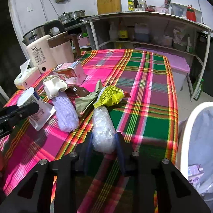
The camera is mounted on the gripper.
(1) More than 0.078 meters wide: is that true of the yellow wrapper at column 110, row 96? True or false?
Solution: false
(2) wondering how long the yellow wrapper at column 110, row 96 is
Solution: I make the yellow wrapper at column 110, row 96 about 0.049 meters.
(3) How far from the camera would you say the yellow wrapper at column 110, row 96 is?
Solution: Maybe 0.144 meters.
